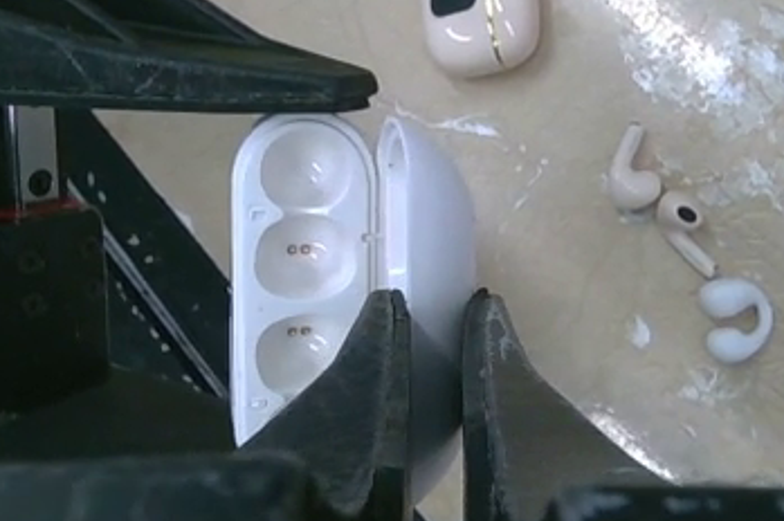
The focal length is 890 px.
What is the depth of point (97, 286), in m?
0.20
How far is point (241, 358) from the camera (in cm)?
14.7
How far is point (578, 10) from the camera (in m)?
0.33
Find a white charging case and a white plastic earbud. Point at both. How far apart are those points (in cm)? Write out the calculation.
White charging case: at (333, 225), depth ≈ 15.0 cm
White plastic earbud: at (728, 297), depth ≈ 28.9 cm
Offset across the image ≈ 11.4 cm
Depth offset = 28.9 − 15.0 = 13.9 cm
Distance = √(offset across the image² + depth offset²) = √(11.4² + 13.9²) = 18.0 cm
